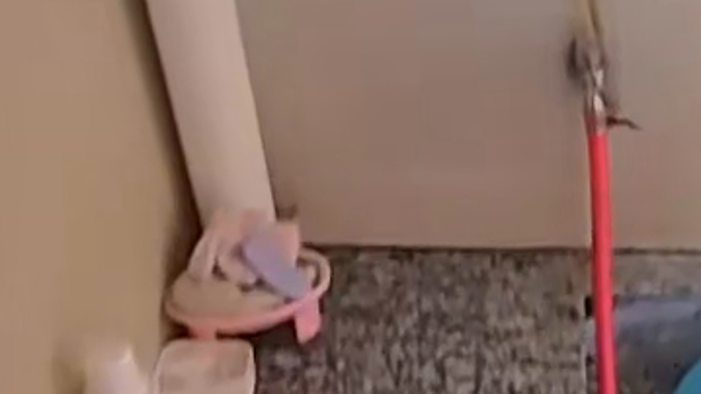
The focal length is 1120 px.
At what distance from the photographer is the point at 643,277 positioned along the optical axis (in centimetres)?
113.9

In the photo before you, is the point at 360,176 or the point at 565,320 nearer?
the point at 565,320

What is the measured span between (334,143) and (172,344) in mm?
302

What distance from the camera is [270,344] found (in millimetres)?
1099

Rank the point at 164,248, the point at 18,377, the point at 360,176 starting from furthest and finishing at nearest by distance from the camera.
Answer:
the point at 360,176
the point at 164,248
the point at 18,377

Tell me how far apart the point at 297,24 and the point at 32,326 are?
0.527 meters

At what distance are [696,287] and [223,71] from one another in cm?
52.2

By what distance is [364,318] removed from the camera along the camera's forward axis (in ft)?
3.696

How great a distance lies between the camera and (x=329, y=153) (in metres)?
1.249

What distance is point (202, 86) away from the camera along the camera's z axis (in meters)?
1.053

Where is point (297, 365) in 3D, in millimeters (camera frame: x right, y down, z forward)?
(-51, 164, 1085)

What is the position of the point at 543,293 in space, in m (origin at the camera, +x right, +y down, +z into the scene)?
(0.199, 0.099, 1.136)

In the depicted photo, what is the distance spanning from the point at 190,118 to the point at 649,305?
1.646 ft

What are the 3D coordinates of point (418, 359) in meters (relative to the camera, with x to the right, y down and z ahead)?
(0.066, 0.159, 1.080)

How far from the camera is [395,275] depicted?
1.179 meters

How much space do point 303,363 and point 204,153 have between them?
0.735ft

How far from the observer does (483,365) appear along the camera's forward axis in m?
1.069

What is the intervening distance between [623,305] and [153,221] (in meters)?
0.478

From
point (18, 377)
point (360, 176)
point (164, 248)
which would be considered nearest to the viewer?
point (18, 377)

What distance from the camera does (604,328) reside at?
1.077 m

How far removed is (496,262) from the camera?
3.885 ft

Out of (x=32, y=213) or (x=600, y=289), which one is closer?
(x=32, y=213)
